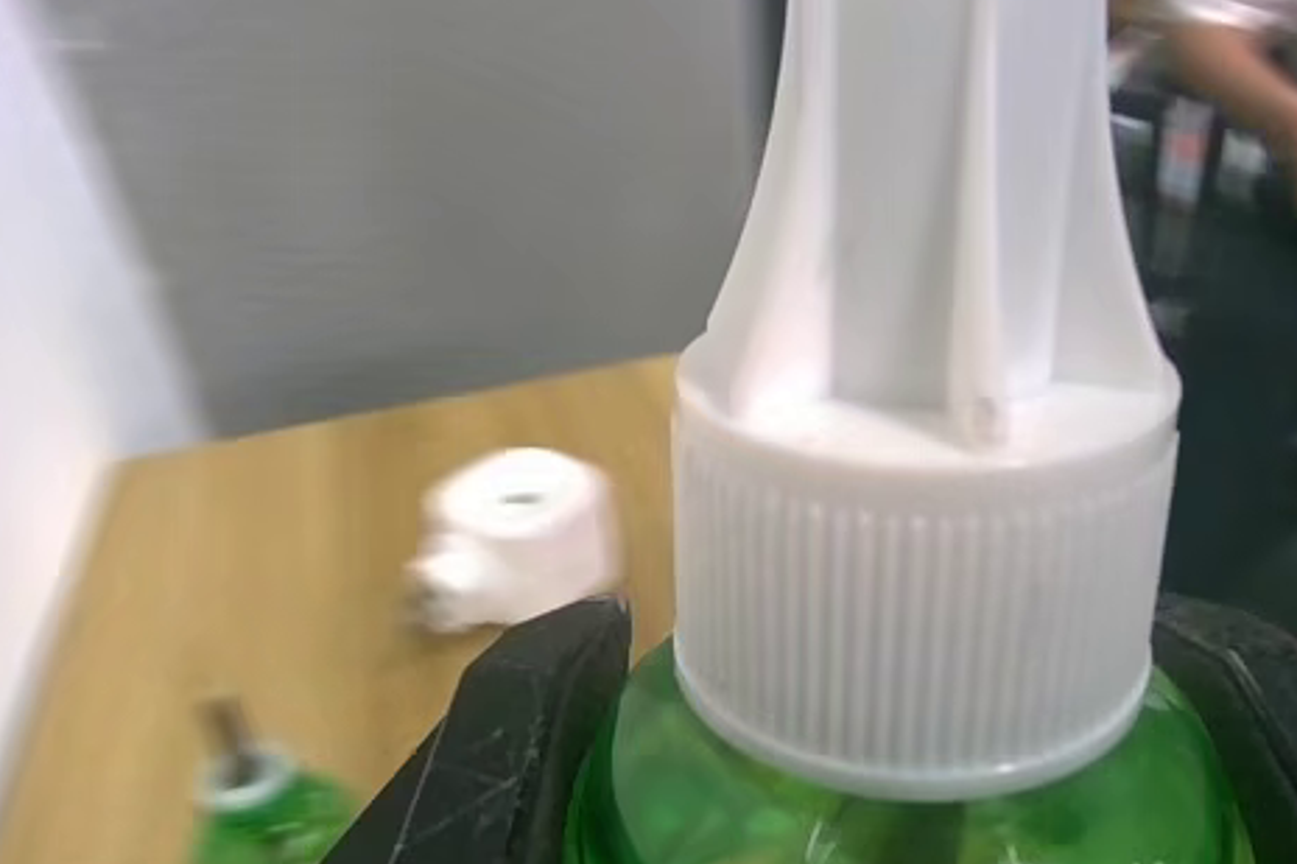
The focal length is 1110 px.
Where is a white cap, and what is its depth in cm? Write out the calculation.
Pixel: (926, 440)
Edges: (705, 329), (1150, 329)
Size in pixels = 1150 − 705 = 445 px
Real size ≈ 2.4 cm
Depth = focal length × real size / size in pixels = 1110 × 2.4 / 445 = 6.0 cm
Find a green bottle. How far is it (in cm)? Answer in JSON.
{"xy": [814, 854], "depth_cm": 6.1}
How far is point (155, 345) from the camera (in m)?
0.63
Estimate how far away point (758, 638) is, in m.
0.06
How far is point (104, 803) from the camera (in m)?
0.34
